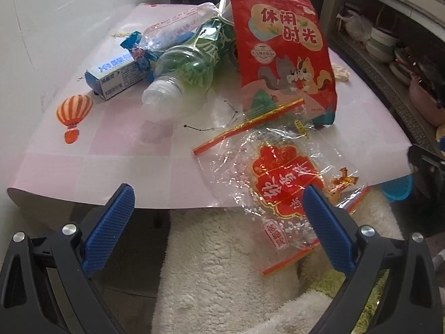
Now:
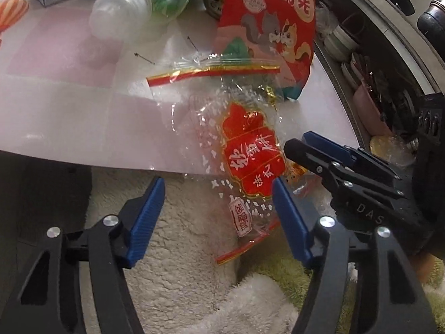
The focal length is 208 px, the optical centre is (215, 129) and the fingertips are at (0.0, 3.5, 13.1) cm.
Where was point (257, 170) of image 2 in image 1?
[294, 194]
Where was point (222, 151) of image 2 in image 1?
[254, 186]
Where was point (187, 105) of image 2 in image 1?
[224, 160]
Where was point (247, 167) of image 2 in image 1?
[281, 194]
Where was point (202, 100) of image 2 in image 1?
[237, 151]
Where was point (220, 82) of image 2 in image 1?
[251, 133]
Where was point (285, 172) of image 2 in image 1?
[324, 190]
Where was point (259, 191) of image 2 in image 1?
[296, 211]
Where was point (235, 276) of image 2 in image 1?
[291, 292]
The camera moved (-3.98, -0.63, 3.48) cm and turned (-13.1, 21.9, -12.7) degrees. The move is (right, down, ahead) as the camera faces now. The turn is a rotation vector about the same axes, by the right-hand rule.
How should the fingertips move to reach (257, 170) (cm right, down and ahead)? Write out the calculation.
In image 1: (294, 194)
Lens distortion: large, but it has little effect on this depth
Without the rotation = (294, 194) rotated by (13.1, -21.9, 12.7) degrees = (200, 148)
Parallax in x = 200 − 257 = -57 px
Pixels from centre = 200 − 215 = -15 px
Depth = (focal length × move right − pixels from centre × move ahead) / parallax = (208 × (-3.98) − (-15) × 3.48) / (-57) = (-827.84 − (-52.2)) / (-57) = -775.64 / (-57) = 13.6 cm
Right of the camera = (x − centre x) × depth / focal length = (257 − 215) × 13.6 / 208 = 2.7 cm
Down from the camera = (y − centre y) × depth / focal length = (170 − 129) × 13.6 / 208 = 2.7 cm
From the fingertips = (right, down, depth) − fingertips = (2.7, 2.7, 13.6) − (0.0, 3.5, 13.1) = (2.7, -0.8, 0.5) cm
Between the fingers? maybe
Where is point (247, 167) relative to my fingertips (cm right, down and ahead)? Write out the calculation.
In image 1: (281, 194)
Lens distortion: small
Without the rotation = (281, 194) rotated by (13.1, -21.9, 12.7) degrees = (189, 146)
Parallax in x = 189 − 247 = -58 px
Pixels from centre = 189 − 215 = -26 px
Depth = (focal length × move right − pixels from centre × move ahead) / parallax = (208 × (-3.98) − (-26) × 3.48) / (-58) = (-827.84 − (-90.48)) / (-58) = -737.36 / (-58) = 12.7 cm
Right of the camera = (x − centre x) × depth / focal length = (247 − 215) × 12.7 / 208 = 2.0 cm
Down from the camera = (y − centre y) × depth / focal length = (167 − 129) × 12.7 / 208 = 2.3 cm
From the fingertips = (right, down, depth) − fingertips = (2.0, 2.3, 12.7) − (0.0, 3.5, 13.1) = (2.0, -1.2, -0.4) cm
Between the fingers? maybe
